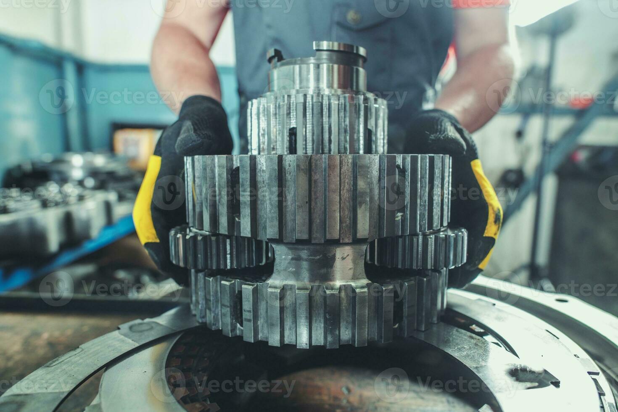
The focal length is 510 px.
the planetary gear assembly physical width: 27 centimeters.
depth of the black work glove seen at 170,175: 59 centimeters.
